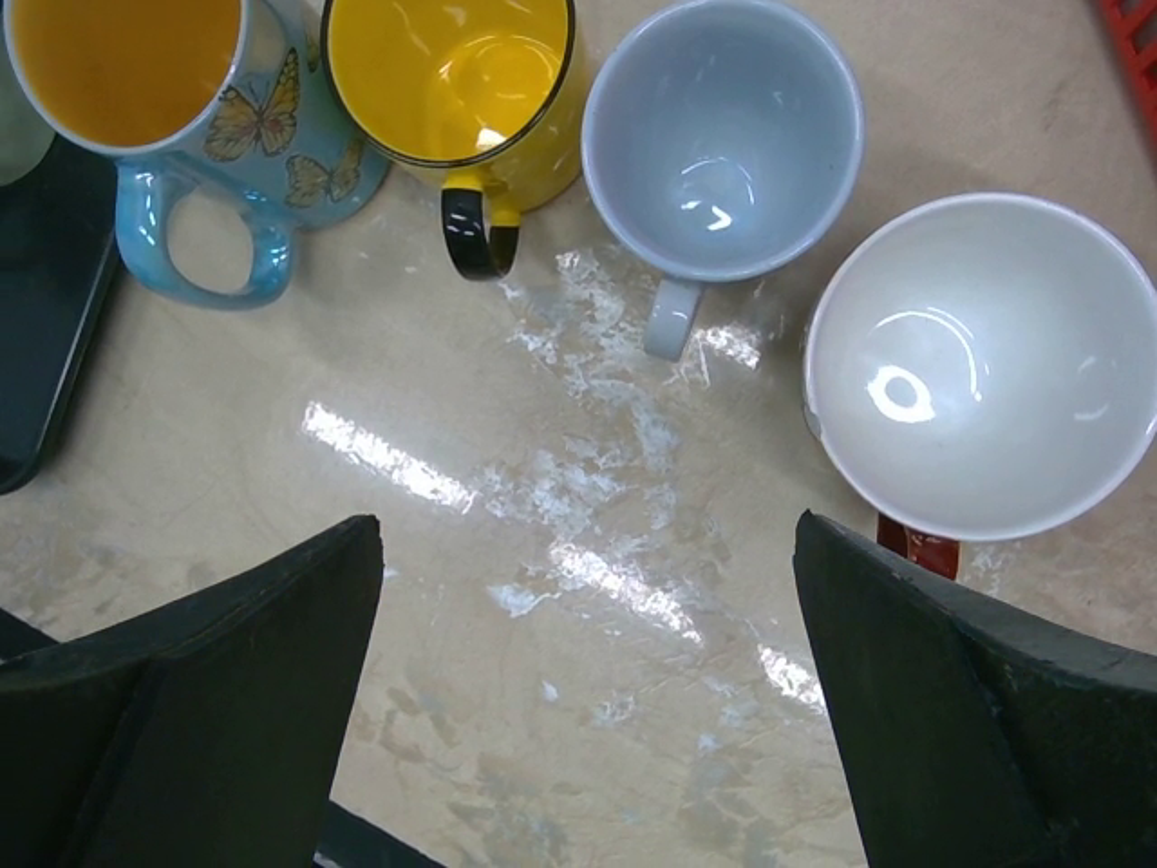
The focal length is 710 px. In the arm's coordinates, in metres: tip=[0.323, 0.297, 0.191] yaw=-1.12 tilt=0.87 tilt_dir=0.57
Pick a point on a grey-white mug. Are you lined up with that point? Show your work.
Grey-white mug: pixel (725, 118)
Where the gripper would land if it went straight down: (643, 479)
Gap right in the picture ≈ 0.034 m
Gap up in the picture ≈ 0.137 m
Picture right, in the arm's axes = (cos(yaw), sin(yaw)) = (cos(-1.12), sin(-1.12)) = (0.436, -0.900)
Picture up, in the arm's axes = (-sin(yaw), cos(yaw)) = (0.900, 0.436)
Move = gap right · picture right + gap up · picture up = 0.034 · (0.436, -0.900) + 0.137 · (0.900, 0.436) = (0.138, 0.029) m
Goal = tip + move = (0.323, 0.297) + (0.138, 0.029) = (0.461, 0.326) m
Length of the move = √(0.138² + 0.029²) = 0.141 m
Lined up (within 0.02 m)? 0.141 ≥ 0.02, so no
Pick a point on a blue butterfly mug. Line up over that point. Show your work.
Blue butterfly mug: pixel (170, 113)
Where the gripper would land if it went straight down: (643, 479)
Gap right in the picture ≈ -0.176 m
Gap up in the picture ≈ 0.143 m
Picture right, in the arm's axes = (cos(yaw), sin(yaw)) = (cos(-1.12), sin(-1.12)) = (0.436, -0.900)
Picture up, in the arm's axes = (-sin(yaw), cos(yaw)) = (0.900, 0.436)
Move = gap right · picture right + gap up · picture up = -0.176 · (0.436, -0.900) + 0.143 · (0.900, 0.436) = (0.052, 0.221) m
Goal = tip + move = (0.323, 0.297) + (0.052, 0.221) = (0.375, 0.518) m
Length of the move = √(0.052² + 0.221²) = 0.227 m
Lined up already (within 0.02 m)? 0.227 ≥ 0.02, so no
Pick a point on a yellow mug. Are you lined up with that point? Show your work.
Yellow mug: pixel (467, 89)
Where the gripper would land if it went straight down: (643, 479)
Gap right in the picture ≈ -0.076 m
Gap up in the picture ≈ 0.173 m
Picture right, in the arm's axes = (cos(yaw), sin(yaw)) = (cos(-1.12), sin(-1.12)) = (0.436, -0.900)
Picture up, in the arm's axes = (-sin(yaw), cos(yaw)) = (0.900, 0.436)
Move = gap right · picture right + gap up · picture up = -0.076 · (0.436, -0.900) + 0.173 · (0.900, 0.436) = (0.123, 0.144) m
Goal = tip + move = (0.323, 0.297) + (0.123, 0.144) = (0.446, 0.441) m
Length of the move = √(0.123² + 0.144²) = 0.189 m
Lined up (within 0.02 m)? 0.189 ≥ 0.02, so no
